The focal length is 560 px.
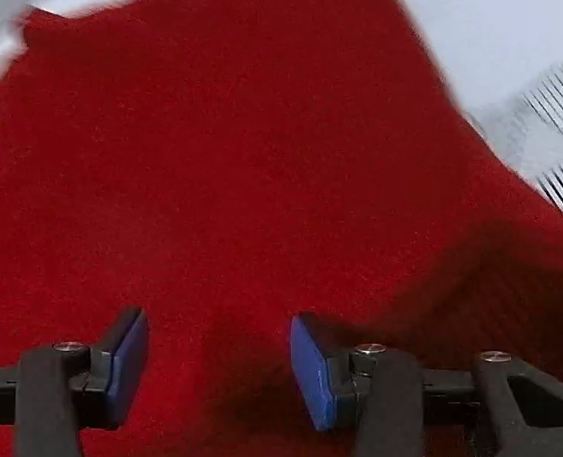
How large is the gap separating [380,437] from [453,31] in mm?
194

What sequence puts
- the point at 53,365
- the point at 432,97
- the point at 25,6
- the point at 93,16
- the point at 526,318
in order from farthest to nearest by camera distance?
the point at 25,6 > the point at 93,16 > the point at 432,97 > the point at 526,318 > the point at 53,365

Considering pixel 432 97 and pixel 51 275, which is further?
pixel 51 275

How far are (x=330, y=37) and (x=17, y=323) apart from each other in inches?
7.34

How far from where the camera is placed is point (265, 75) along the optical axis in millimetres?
219

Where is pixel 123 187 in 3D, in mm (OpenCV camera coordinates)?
(-69, -17, 237)

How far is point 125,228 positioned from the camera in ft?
0.760

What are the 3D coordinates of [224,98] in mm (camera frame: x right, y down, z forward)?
(-23, -53, 226)

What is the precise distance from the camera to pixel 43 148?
0.262 meters

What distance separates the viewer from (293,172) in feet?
0.675

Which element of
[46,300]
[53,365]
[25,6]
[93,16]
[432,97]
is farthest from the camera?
[25,6]

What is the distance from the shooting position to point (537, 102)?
0.200 m

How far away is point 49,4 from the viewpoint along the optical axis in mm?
318

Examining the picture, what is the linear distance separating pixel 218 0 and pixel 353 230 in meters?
0.123

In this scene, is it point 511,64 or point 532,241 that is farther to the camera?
point 511,64

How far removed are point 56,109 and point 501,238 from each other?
0.220 meters

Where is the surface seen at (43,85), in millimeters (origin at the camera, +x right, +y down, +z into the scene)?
(-126, -76, 273)

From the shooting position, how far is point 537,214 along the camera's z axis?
5.90 inches

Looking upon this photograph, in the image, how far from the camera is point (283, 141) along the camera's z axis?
210 millimetres

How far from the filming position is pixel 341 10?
205 mm

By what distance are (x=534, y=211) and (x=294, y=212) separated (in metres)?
0.086

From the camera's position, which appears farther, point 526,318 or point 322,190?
point 322,190

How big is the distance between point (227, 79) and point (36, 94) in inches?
4.68
